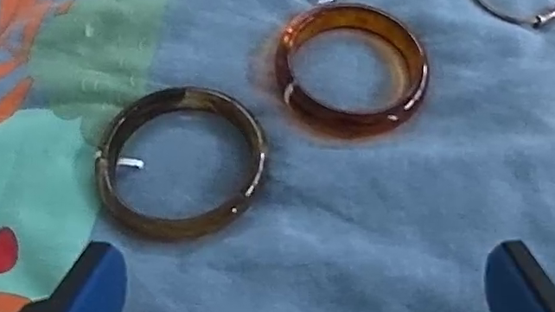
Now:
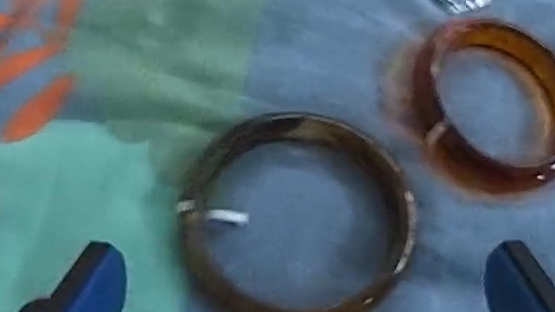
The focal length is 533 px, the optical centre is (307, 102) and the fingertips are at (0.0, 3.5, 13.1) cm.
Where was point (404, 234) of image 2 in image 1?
[255, 168]
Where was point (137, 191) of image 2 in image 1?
[71, 151]
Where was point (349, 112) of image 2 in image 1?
[225, 85]
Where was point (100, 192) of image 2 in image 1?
[46, 154]
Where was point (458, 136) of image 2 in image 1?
[304, 94]
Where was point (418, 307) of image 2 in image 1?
[268, 223]
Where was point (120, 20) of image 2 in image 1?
[64, 36]
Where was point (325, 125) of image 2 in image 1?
[203, 95]
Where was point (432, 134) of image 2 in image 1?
[285, 95]
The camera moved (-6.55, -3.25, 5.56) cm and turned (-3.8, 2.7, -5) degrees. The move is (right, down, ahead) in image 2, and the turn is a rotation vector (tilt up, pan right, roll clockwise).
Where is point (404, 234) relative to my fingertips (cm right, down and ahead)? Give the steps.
Match in image 1: (255, 168)
Lens distortion: small
Corrected for the turn = (255, 168) rotated by (3.8, -2.7, 5) degrees = (226, 127)
Shift in x = 226 - 404 = -178 px
Pixels from centre = 226 - 307 = -81 px
Depth = (focal length × move right - pixels from centre × move ahead) / shift = (533 × (-6.55) - (-81) × 5.56) / (-178) = (-3491.15 - (-450.36)) / (-178) = -3040.79 / (-178) = 17.1 cm
Right of the camera ≈ 3.2 cm
Down from the camera ≈ 4.4 cm
Offset = (right, down, depth) - fingertips = (3.2, 4.4, 17.1) - (0.0, 3.5, 13.1) = (3.2, 0.9, 4.0) cm
Would the fingertips close on that exact spot? no
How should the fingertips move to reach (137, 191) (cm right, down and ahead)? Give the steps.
Match in image 1: (71, 151)
Lens distortion: too large to triangulate
Estimated depth ≈ 17.0 cm
Right of the camera ≈ -5.7 cm
Down from the camera ≈ 3.0 cm
Offset = (right, down, depth) - fingertips = (-5.7, 3.0, 17.0) - (0.0, 3.5, 13.1) = (-5.7, -0.5, 3.9) cm
Would the fingertips close on that exact spot? no
